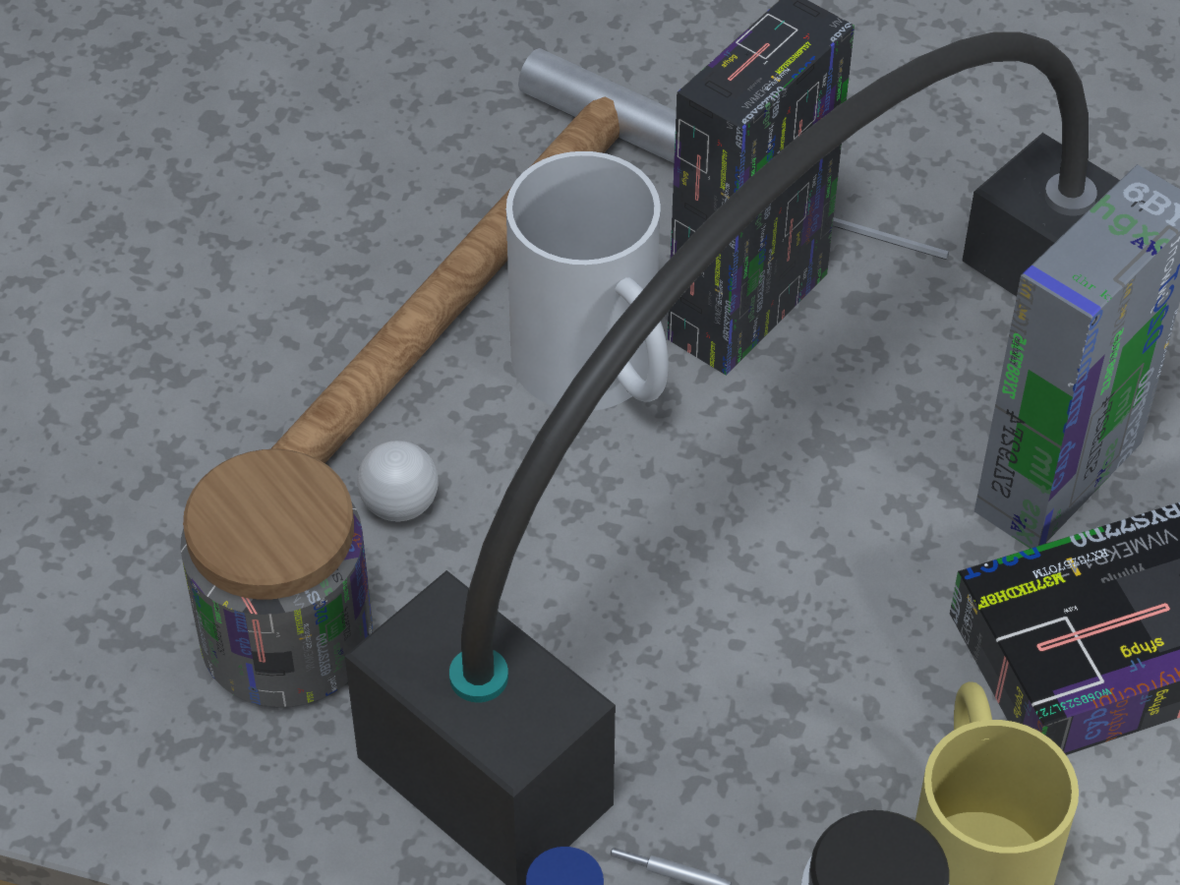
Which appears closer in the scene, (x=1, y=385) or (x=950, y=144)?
(x=1, y=385)

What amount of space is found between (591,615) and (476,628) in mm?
179

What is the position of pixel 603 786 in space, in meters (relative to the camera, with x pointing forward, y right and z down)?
(1.193, 0.006, 0.154)

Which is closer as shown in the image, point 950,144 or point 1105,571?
point 1105,571

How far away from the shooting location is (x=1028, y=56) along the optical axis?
1259 millimetres

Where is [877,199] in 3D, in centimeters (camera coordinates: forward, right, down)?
(145.1, 15.7, -13.3)

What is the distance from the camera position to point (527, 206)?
1323 mm

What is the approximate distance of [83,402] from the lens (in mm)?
1362

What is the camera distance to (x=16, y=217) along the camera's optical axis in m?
1.441

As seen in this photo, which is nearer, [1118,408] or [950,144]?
[1118,408]

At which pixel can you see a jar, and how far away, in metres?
(275, 576), 1.171 metres

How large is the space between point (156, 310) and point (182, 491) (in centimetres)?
12.2

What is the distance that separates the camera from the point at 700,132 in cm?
125.3

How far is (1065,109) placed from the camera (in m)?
1.331

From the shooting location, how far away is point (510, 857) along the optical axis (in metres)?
1.166

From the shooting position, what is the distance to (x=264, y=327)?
139.3cm

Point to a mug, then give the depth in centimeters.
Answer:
(997, 797), 120.0 centimeters

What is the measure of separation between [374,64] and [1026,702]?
1.812 ft

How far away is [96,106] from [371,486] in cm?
33.8
